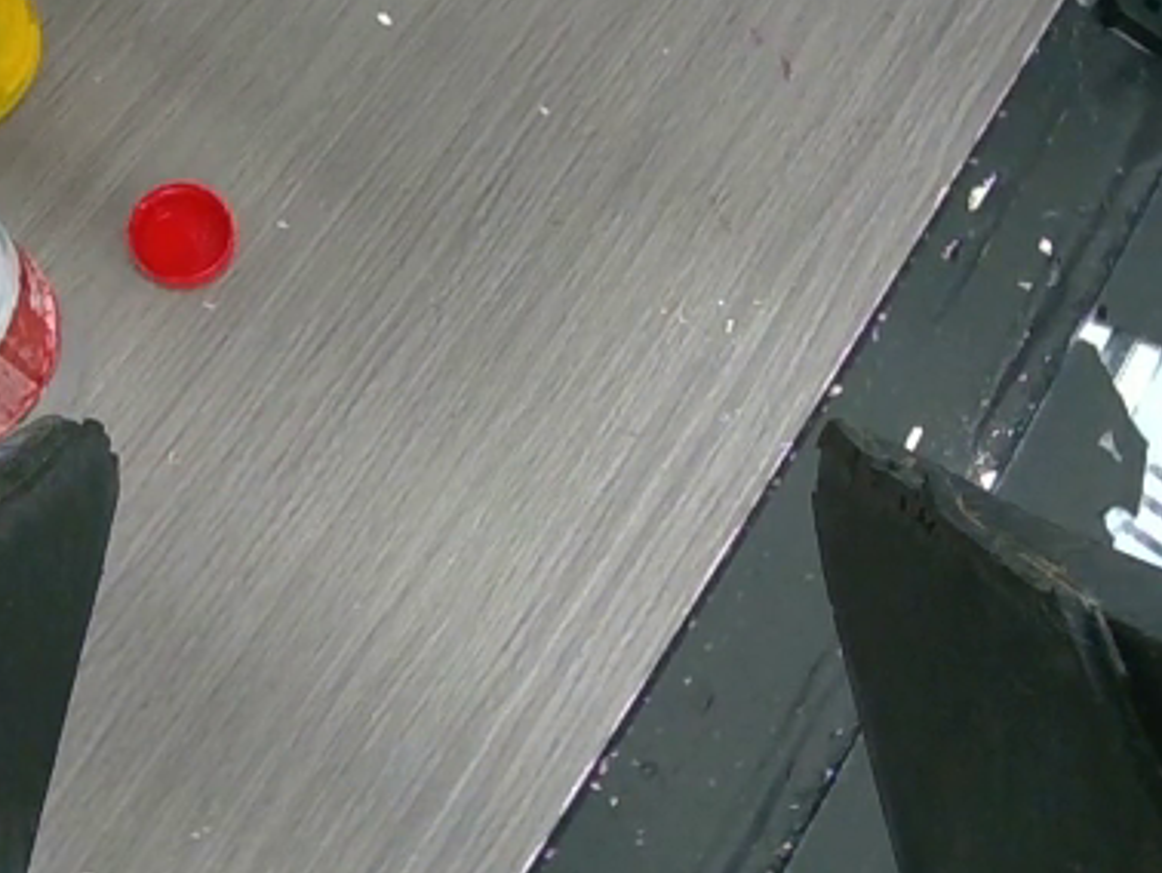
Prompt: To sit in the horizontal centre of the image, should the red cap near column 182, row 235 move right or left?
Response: Right

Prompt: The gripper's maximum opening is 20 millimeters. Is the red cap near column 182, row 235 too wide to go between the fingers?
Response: Yes

